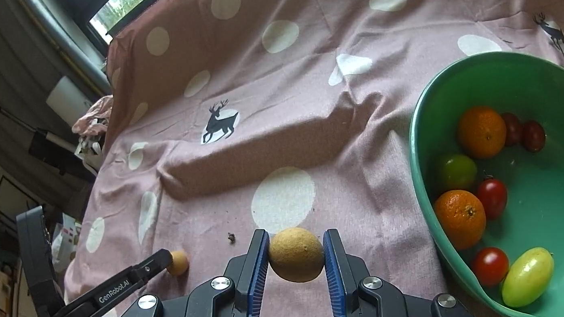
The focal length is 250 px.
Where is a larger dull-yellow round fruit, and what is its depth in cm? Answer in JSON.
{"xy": [295, 251], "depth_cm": 10.3}
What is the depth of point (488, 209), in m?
0.141
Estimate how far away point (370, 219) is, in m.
0.183
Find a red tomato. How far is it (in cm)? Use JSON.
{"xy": [492, 191], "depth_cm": 14.1}
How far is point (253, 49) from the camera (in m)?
0.391
